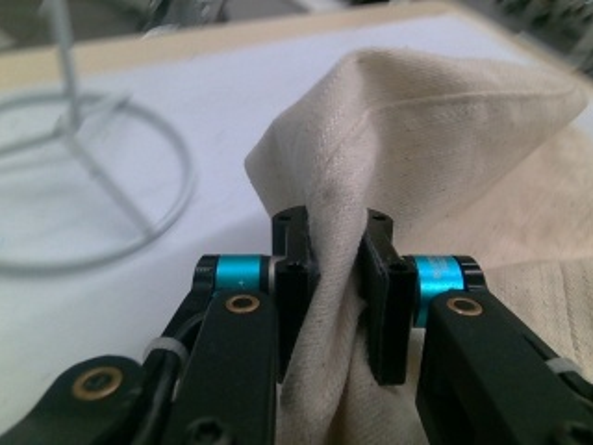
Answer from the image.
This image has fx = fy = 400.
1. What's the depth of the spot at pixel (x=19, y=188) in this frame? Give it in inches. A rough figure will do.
8
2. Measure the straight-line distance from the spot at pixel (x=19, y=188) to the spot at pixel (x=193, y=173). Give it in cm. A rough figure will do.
9
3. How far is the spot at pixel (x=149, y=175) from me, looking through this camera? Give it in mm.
231
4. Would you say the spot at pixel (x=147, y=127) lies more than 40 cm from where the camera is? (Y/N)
N
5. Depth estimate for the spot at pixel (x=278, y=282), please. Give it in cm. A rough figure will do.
8
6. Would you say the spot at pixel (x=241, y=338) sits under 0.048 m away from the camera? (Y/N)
N
